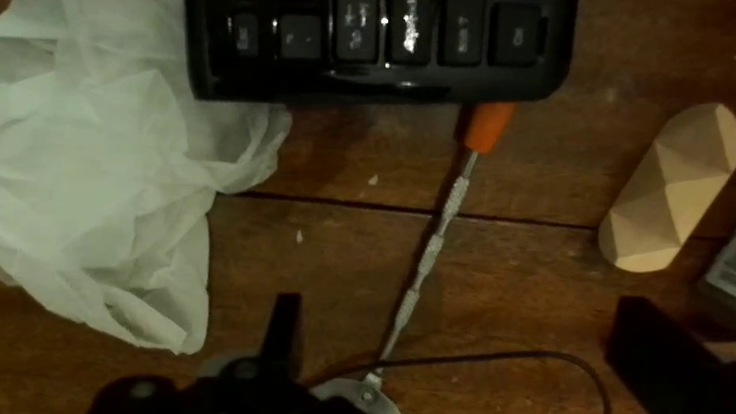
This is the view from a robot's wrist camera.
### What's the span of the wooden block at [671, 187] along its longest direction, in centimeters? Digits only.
7.5

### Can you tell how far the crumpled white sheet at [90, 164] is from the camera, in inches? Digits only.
8.5

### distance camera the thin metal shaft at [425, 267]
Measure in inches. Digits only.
10.1

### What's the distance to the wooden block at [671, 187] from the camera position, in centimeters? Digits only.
23.7

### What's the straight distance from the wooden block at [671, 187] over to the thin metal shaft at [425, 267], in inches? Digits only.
4.2

